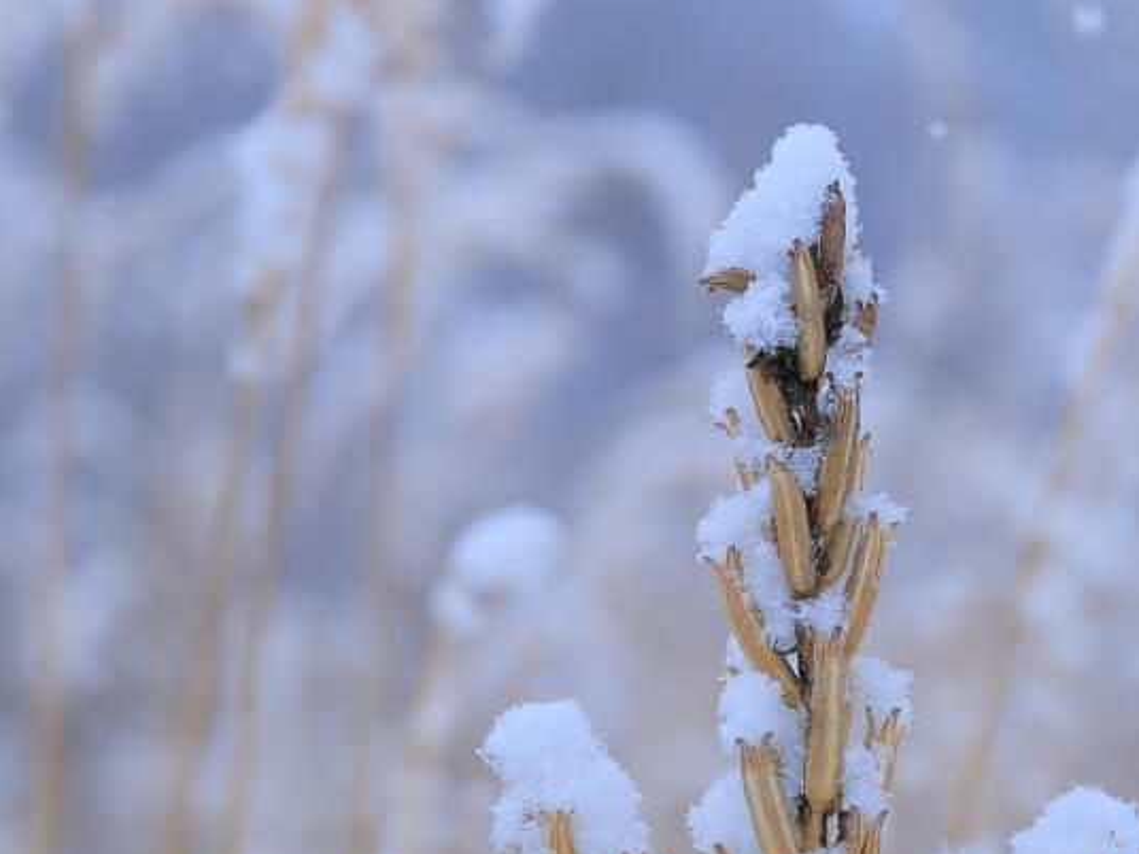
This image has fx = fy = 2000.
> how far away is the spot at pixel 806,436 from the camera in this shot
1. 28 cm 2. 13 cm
1.
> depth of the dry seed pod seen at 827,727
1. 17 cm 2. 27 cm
2.
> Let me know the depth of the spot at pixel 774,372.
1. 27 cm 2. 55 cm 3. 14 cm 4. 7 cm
1.
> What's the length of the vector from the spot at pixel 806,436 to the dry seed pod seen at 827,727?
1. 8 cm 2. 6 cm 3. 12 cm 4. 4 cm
4.
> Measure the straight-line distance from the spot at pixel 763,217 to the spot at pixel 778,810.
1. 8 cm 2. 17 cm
1.
